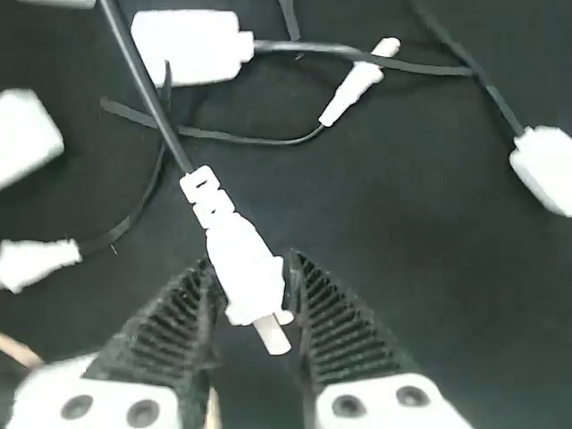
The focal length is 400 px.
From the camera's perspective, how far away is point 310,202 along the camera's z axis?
243mm

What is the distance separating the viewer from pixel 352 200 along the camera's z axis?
24.6 cm

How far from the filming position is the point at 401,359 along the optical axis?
8.7 cm

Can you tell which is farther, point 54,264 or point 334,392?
point 54,264

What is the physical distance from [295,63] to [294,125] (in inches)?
1.31

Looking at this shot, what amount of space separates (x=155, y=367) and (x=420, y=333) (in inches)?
9.17

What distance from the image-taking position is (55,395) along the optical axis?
0.074m

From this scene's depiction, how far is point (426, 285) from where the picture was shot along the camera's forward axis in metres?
0.268

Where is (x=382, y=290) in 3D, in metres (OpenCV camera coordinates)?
(0.066, 0.054, 0.264)

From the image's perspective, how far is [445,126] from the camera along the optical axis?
24.1 cm

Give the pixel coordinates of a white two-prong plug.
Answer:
[234, 249]

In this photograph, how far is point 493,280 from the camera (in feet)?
0.896

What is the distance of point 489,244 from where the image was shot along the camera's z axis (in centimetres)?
26.6

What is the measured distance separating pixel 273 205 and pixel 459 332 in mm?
160

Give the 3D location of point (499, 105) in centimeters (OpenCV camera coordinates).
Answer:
(12.8, -6.0, 24.0)

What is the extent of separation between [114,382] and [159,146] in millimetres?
164

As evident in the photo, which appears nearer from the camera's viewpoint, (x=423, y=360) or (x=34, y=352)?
(x=34, y=352)

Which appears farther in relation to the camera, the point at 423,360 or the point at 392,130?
the point at 423,360
